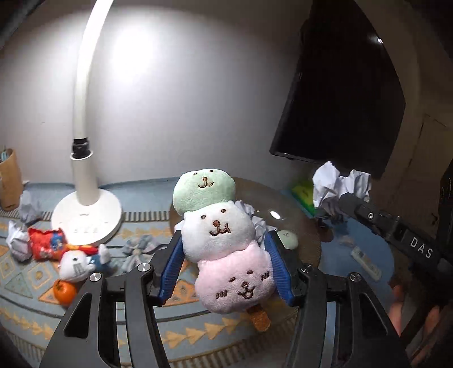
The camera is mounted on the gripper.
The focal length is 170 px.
Q: How wide does the hand have to open to take the white plush toy at (216, 230) in centimeters? Return JSON.
A: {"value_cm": 4.8}
